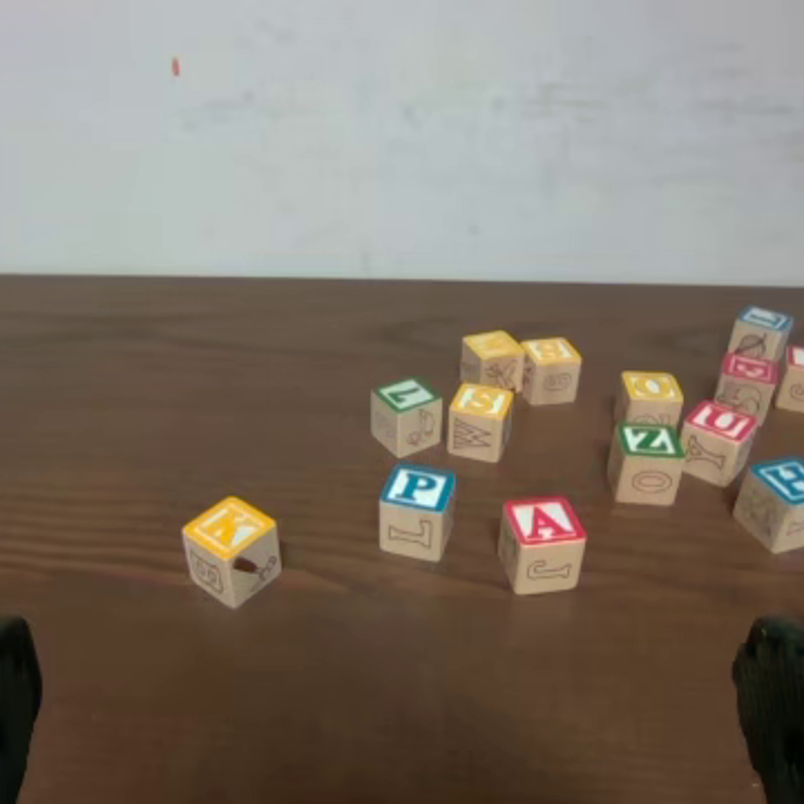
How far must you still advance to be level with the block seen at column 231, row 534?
182 mm or so.
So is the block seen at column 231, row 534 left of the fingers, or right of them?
It's left for the block seen at column 231, row 534.
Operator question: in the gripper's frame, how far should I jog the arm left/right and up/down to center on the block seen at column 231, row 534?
Move 64 mm left and 115 mm down.
